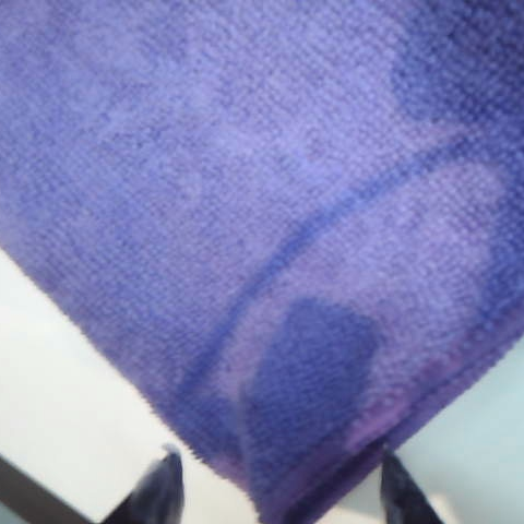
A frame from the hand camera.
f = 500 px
Prompt: How much left-right adjustment before the fingers are lined up with the cloth near <304, 212>? Tell me briefly.
Response: From here, 0.2 cm right.

Prompt: Report the distance the cloth near <304, 212> lies ahead of the fingertips along the gripper's heading. Tell me briefly.
Response: About 4.4 cm, forward only.

